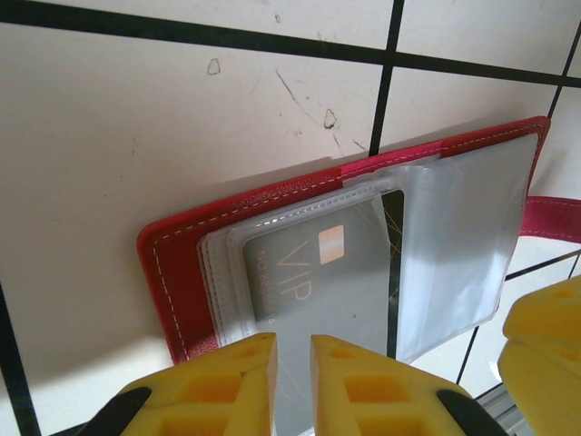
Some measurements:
Am I to the right of the red cover @ (168, 241), meaning I should slide left?
[A] Yes
[B] No
[A]
From the wrist cam's point of view, where is the grey VIP card @ (318, 272) relative to the gripper's aim, horizontally and vertically?
0.7 centimetres to the right / 1.2 centimetres up
distance camera the red cover @ (168, 241)
[A] 8.5 centimetres
[B] 18.5 centimetres
[A]
5 centimetres forward along the gripper axis — would that still leave it short of the grey VIP card @ (318, 272)?
[A] No
[B] Yes
[A]
How much up or down, in end-effector terms, separates the jaws' aim from the red cover @ (168, 241)?
[A] 3.0 centimetres down
[B] 3.0 centimetres up
[B]
